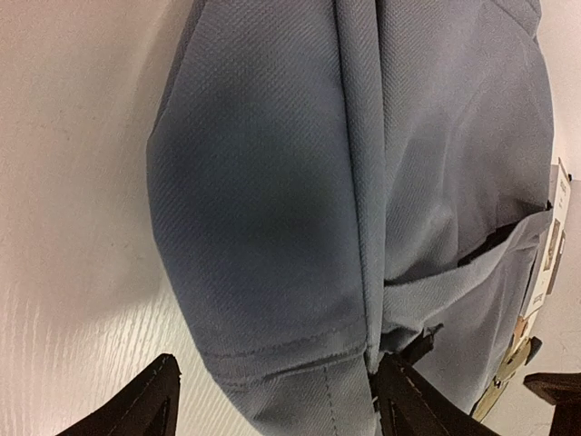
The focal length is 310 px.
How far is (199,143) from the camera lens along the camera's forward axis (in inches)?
3.60

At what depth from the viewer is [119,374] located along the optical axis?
0.114 meters

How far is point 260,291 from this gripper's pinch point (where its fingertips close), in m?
0.028

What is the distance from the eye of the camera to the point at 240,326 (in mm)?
96

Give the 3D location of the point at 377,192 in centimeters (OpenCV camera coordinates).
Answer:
(3.4, -0.7, 10.7)

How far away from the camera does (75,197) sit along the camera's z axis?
0.096 m

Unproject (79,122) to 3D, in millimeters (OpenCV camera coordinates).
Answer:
(-73, -32, 92)

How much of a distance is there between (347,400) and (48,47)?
0.176 meters

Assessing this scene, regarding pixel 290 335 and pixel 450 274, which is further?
pixel 450 274

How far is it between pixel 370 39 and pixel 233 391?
139 millimetres

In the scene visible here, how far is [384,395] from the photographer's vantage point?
0.085 meters

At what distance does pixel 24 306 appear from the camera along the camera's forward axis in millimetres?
89

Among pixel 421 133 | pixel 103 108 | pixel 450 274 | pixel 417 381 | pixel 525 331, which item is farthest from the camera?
pixel 525 331

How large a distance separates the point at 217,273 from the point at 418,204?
104mm

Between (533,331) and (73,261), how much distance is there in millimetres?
913

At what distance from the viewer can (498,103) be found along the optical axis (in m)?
0.182

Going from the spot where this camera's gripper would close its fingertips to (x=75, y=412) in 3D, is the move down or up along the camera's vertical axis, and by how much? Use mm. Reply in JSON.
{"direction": "down", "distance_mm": 45}

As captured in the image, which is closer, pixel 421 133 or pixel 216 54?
pixel 216 54

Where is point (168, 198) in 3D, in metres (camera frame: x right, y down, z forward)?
(-0.036, -0.004, 0.092)

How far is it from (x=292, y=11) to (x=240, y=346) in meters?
0.115

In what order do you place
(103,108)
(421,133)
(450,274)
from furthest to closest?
(450,274) → (421,133) → (103,108)

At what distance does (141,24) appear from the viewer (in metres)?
0.094

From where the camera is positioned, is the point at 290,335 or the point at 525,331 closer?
the point at 290,335

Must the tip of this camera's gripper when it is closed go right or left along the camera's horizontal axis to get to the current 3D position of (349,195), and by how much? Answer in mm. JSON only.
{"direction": "right", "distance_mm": 23}

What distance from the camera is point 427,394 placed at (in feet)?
0.212

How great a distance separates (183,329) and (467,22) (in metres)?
0.224

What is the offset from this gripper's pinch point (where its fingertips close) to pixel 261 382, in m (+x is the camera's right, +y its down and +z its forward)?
(-0.008, 0.009, 0.006)
